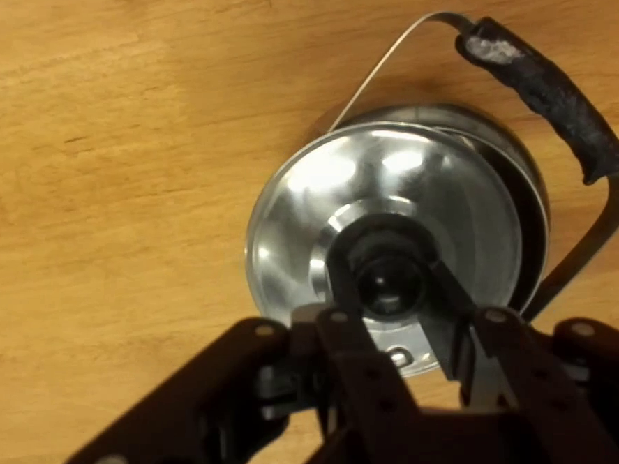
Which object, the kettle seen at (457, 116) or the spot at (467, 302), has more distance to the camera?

The kettle seen at (457, 116)

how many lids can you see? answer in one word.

one

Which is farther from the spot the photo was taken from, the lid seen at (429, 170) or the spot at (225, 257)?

The spot at (225, 257)

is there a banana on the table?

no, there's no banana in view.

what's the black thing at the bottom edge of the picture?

a robot gripper

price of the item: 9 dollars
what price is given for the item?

the item's price is 9 dollars.

